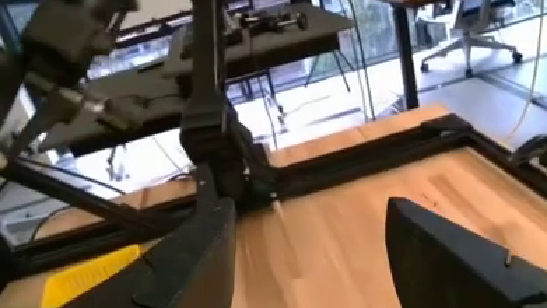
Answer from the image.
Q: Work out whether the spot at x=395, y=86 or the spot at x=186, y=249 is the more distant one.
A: the spot at x=395, y=86
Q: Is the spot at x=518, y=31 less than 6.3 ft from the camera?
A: no
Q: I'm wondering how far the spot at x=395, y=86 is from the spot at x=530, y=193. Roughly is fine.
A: 9 ft
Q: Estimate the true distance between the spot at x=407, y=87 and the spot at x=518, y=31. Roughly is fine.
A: 4 ft
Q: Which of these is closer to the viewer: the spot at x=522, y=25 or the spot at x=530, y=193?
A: the spot at x=530, y=193
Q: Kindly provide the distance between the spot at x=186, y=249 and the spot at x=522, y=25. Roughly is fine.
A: 13 ft
